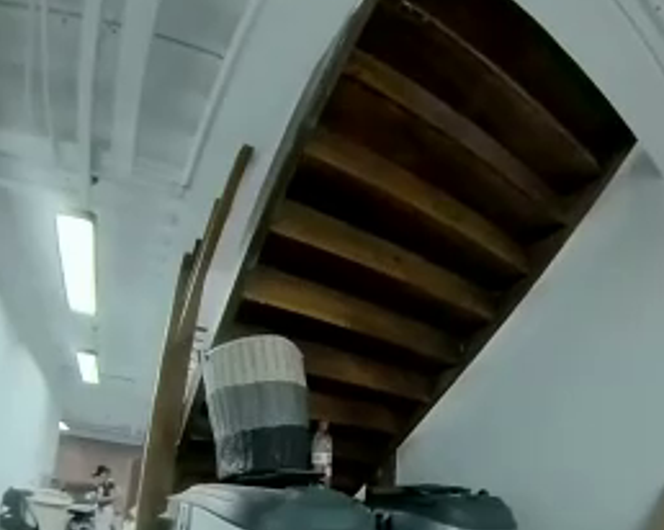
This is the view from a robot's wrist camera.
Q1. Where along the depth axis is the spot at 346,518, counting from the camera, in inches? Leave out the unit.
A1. 33.9

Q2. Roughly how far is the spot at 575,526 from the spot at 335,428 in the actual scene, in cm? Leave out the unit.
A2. 130.8

